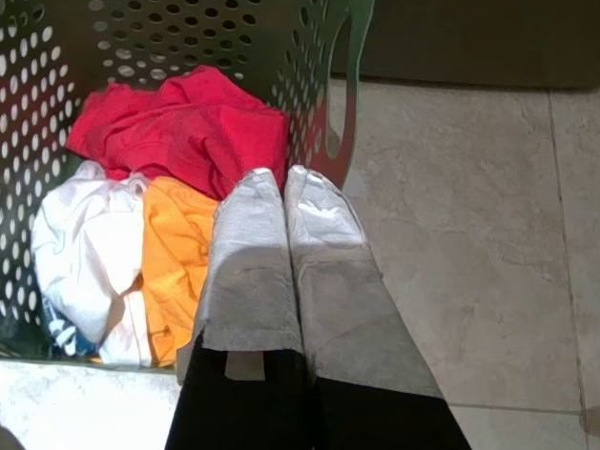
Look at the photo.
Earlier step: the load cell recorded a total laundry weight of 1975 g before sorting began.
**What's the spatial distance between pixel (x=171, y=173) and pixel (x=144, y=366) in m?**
approx. 0.180 m

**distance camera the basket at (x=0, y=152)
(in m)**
approx. 0.485 m

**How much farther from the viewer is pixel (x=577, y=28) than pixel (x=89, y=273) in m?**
approx. 0.145 m

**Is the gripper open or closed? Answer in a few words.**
It looks closed

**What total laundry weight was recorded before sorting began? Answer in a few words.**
1975 g

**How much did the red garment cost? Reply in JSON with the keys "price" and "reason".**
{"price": null, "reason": "The photo doesn't show what it cost"}

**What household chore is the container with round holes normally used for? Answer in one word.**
Laundry

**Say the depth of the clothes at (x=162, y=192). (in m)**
approx. 0.540 m

